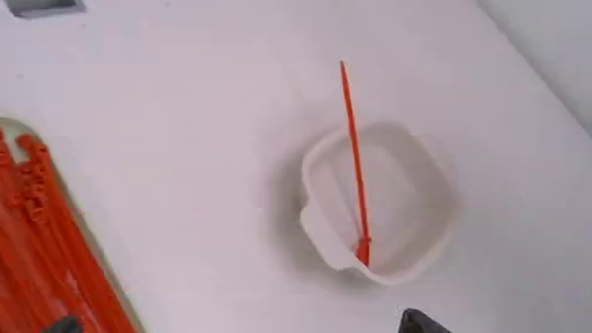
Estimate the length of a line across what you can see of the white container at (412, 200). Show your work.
Actual size ~ 14.7 cm
Edges: (331, 134), (419, 272)
Size in the image = sqrt((419 - 331)**2 + (272 - 134)**2) = 164 px
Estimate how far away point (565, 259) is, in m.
0.57
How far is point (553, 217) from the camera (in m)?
0.61
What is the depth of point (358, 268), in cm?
35.3
